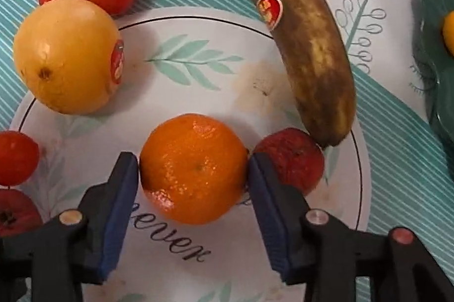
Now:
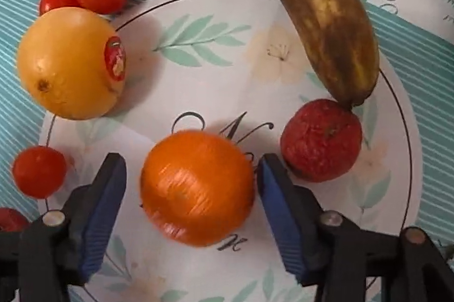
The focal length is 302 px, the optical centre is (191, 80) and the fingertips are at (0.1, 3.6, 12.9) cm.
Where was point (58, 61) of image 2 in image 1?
[66, 52]
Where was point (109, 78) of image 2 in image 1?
[110, 79]
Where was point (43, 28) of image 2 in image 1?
[54, 15]
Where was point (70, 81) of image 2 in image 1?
[73, 75]
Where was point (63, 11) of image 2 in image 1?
[74, 2]
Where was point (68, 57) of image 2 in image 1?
[76, 50]
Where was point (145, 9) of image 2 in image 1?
[145, 18]
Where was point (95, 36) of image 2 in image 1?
[106, 36]
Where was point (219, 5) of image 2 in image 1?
[216, 32]
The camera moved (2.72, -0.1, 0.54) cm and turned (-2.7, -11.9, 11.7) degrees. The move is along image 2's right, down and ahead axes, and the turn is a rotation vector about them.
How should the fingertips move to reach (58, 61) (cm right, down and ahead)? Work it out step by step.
Same point in image 1: (66, 52)
Lens distortion: large, but it mostly cancels out here
Without the rotation = (66, 52) rotated by (2.7, 11.9, -11.7) degrees = (130, 58)
Disparity in x = 130 − 58 = 72 px
Pixels from centre = 130 − 191 = -61 px
Depth = (focal length × move right − pixels from centre × move ahead) ÷ disparity = (302 × 2.72 − (-61) × 0.54) ÷ 72 = (821.44 − (-32.94)) ÷ 72 = 854.38 ÷ 72 = 11.9 cm
Right of the camera ≈ -5.6 cm
Down from the camera ≈ -0.8 cm
From the fingertips = (right, down, depth) − fingertips = (-5.6, -0.8, 11.9) − (0.1, 3.6, 12.9) = (-5.7, -4.4, -1.0) cm
Would closing now pinch that exact spot? no
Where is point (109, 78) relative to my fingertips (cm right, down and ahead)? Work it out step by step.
Same point in image 1: (110, 79)
Lens distortion: small
Without the rotation = (110, 79) rotated by (2.7, 11.9, -11.7) degrees = (174, 75)
Disparity in x = 174 − 109 = 65 px
Pixels from centre = 174 − 191 = -17 px
Depth = (focal length × move right − pixels from centre × move ahead) ÷ disparity = (302 × 2.72 − (-17) × 0.54) ÷ 65 = (821.44 − (-9.18)) ÷ 65 = 830.62 ÷ 65 = 12.8 cm
Right of the camera = (x − centre x) × depth ÷ focal length = (109 − 191) × 12.8 ÷ 302 = -3.5 cm
Down from the camera = (y − centre y) × depth ÷ focal length = (78 − 80) × 12.8 ÷ 302 = -0.1 cm
From the fingertips = (right, down, depth) − fingertips = (-3.5, -0.1, 12.8) − (0.1, 3.6, 12.9) = (-3.6, -3.7, -0.1) cm
Would closing now pinch that exact spot? no
